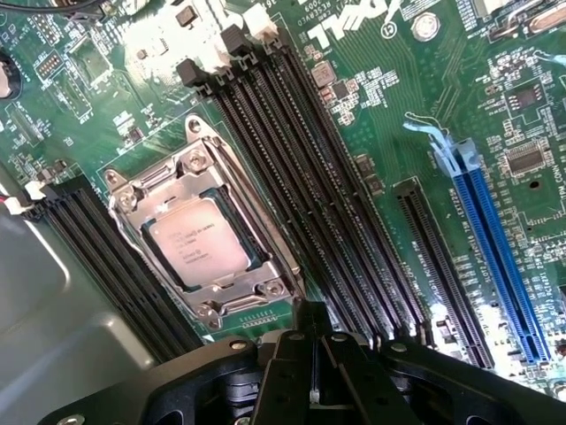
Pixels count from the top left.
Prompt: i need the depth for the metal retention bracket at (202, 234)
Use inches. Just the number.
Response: 6.4

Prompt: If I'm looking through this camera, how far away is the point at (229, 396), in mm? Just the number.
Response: 101

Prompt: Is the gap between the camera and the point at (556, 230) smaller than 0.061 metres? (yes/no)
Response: No.

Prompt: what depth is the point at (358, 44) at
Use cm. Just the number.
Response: 12.0

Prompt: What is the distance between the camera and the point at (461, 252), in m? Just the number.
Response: 0.141

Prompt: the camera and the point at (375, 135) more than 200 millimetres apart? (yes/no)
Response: No.

